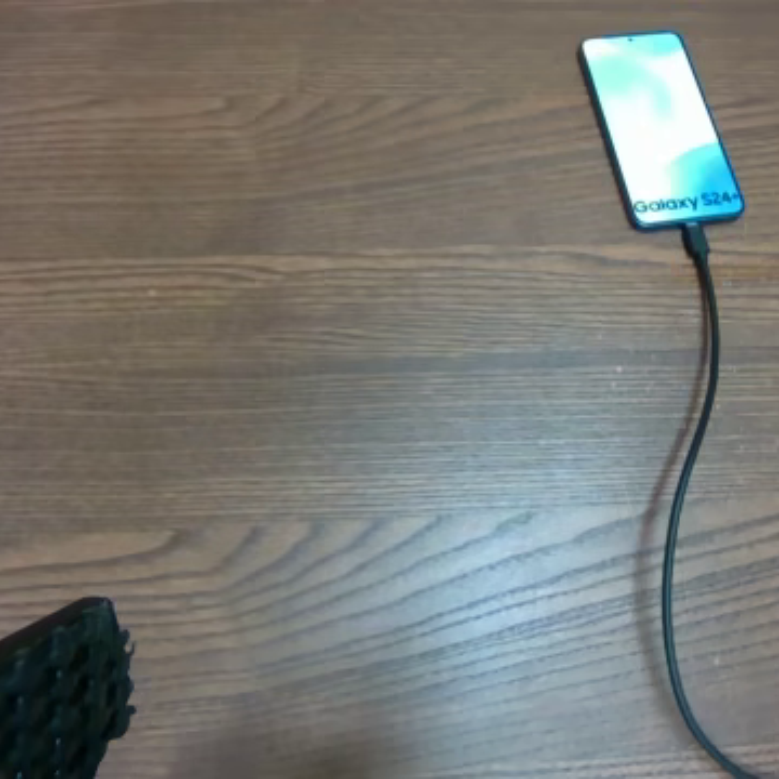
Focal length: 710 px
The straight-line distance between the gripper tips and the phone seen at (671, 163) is forty-two centimetres.
